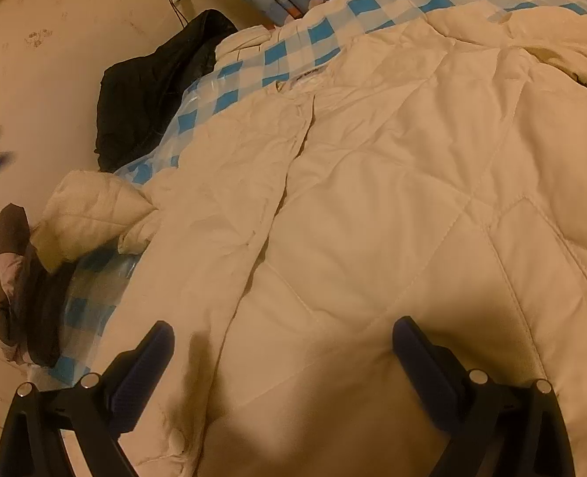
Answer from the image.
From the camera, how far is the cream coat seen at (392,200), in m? 0.136 metres.
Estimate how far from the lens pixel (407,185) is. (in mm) 134 millimetres.
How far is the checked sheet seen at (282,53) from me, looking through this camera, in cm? 47.0 centimetres.
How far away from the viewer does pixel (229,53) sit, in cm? 57.0 centimetres.
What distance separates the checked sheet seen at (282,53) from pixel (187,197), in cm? 38.2 centimetres.
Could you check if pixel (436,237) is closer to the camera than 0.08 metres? No.
